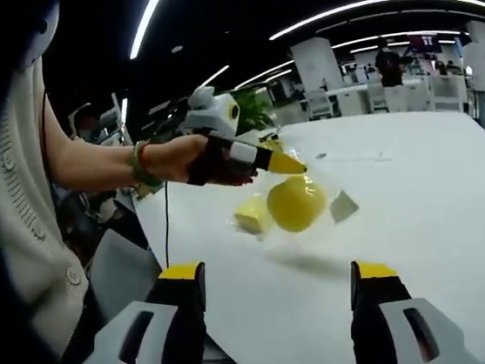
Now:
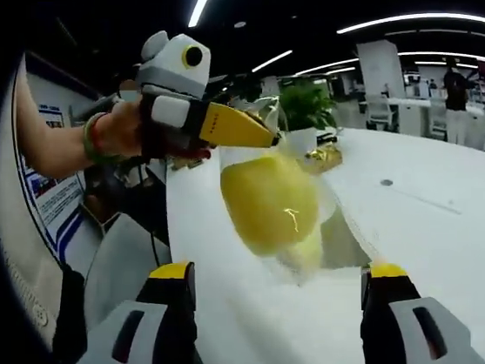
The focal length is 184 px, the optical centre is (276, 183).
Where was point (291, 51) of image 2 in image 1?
[228, 66]
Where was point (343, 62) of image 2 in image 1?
[279, 66]
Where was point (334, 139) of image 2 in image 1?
[275, 136]
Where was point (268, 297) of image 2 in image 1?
[240, 255]
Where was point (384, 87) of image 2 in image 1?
[322, 82]
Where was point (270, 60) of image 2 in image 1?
[209, 78]
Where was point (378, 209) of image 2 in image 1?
[315, 175]
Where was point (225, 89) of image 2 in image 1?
[170, 116]
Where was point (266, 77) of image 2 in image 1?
hidden
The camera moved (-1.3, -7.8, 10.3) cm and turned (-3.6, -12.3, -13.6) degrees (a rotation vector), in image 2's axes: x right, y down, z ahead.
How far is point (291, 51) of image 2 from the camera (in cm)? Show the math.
In image 1: (228, 66)
Lens distortion: too large to triangulate
Depth ≈ 445.6 cm
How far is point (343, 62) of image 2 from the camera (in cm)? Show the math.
In image 1: (279, 66)
Lens distortion: too large to triangulate
Depth ≈ 441.4 cm
